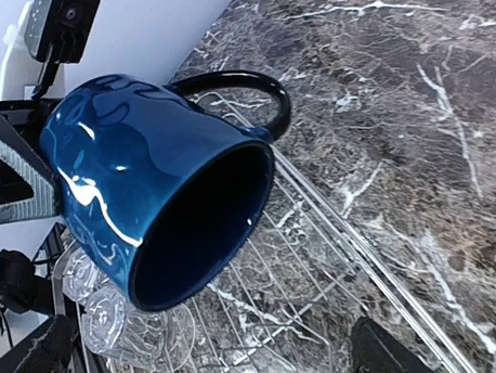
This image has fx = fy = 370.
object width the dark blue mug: 3.6 inches.
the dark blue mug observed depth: 4.9 inches.
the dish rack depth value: 12.8 inches.
